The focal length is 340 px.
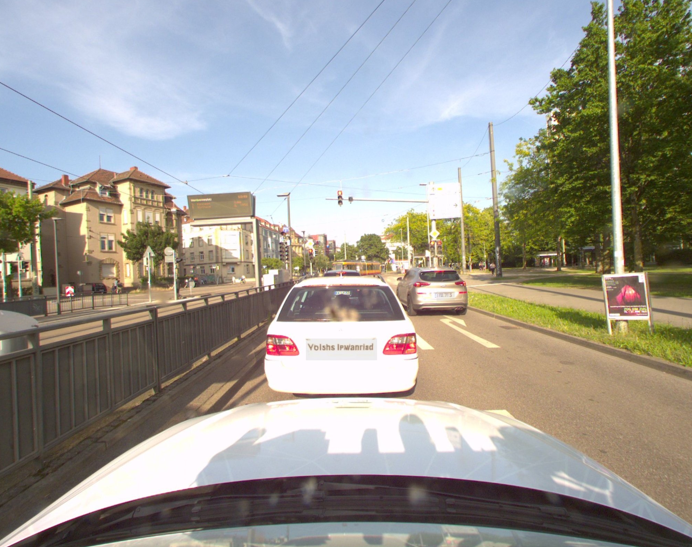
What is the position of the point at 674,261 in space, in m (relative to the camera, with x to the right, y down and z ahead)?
(45.00, -1.59, 46.65)

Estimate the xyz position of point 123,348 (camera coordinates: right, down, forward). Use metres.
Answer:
(-2.14, 0.71, 3.19)

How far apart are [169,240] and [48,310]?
30.8 m

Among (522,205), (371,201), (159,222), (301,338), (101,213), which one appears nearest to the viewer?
(301,338)

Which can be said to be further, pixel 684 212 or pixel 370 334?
pixel 684 212

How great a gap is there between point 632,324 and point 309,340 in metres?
7.57

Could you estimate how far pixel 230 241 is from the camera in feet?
245

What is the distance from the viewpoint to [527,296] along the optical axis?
13980 mm

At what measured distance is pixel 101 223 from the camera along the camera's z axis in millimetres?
45145

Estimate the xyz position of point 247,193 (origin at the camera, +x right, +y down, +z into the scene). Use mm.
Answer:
(-2559, -2042, 8561)

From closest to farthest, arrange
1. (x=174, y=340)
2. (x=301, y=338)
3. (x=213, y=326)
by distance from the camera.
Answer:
(x=301, y=338)
(x=174, y=340)
(x=213, y=326)

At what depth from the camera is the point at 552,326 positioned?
26.2 ft

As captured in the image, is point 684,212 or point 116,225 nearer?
point 684,212

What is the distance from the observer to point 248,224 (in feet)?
29.1

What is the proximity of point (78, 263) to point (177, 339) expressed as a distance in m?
52.2

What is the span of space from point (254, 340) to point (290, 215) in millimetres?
8058

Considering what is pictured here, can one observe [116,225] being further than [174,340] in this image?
Yes

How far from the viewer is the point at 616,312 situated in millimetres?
6706

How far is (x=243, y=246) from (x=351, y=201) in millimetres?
63196

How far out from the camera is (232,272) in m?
75.8

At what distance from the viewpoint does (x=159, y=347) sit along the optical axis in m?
3.76

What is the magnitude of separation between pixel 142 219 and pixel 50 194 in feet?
36.6

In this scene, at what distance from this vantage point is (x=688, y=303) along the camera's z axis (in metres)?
9.42
